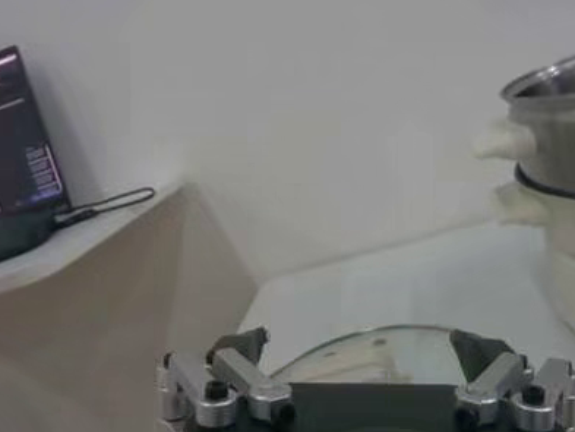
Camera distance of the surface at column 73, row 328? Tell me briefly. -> The surface at column 73, row 328 lies at roughly 90.2 cm from the camera.
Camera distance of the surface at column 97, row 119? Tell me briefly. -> The surface at column 97, row 119 lies at roughly 77.8 cm from the camera.
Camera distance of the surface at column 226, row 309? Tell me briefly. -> The surface at column 226, row 309 lies at roughly 83.3 cm from the camera.
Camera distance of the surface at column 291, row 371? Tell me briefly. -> The surface at column 291, row 371 lies at roughly 50.9 cm from the camera.
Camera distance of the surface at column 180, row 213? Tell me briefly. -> The surface at column 180, row 213 lies at roughly 79.5 cm from the camera.
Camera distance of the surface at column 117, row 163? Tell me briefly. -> The surface at column 117, row 163 lies at roughly 79.2 cm from the camera.
